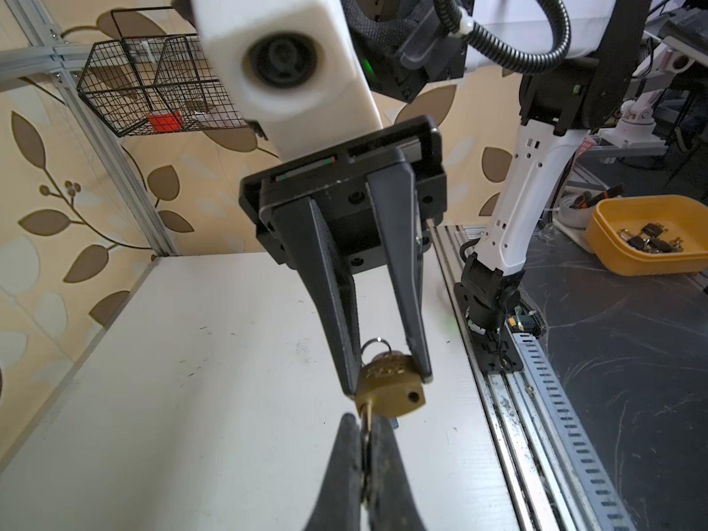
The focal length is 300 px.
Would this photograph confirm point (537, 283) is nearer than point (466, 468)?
No

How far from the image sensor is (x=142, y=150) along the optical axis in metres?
0.701

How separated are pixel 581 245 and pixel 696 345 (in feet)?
0.889

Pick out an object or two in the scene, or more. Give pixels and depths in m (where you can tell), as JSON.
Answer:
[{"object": "key", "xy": [368, 427]}, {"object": "padlock", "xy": [387, 386], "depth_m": 0.102}]

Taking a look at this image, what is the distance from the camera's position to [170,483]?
0.415 m

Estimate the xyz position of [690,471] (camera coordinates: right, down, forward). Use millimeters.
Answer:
(435, 248, 360)

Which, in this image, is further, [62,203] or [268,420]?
[62,203]

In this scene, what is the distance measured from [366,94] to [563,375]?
53.5 centimetres

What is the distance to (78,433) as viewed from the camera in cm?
47.8

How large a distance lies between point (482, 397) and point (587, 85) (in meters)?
0.405

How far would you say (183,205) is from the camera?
0.785 m

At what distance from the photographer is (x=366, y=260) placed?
0.174m

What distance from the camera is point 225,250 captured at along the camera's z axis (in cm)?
87.0

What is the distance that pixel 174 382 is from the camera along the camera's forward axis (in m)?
0.525

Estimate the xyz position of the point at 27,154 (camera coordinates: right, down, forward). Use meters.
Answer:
(-0.562, -0.179, 0.537)

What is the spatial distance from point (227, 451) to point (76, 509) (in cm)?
18.9

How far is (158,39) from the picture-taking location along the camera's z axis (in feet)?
1.790

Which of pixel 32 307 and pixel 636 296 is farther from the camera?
pixel 636 296
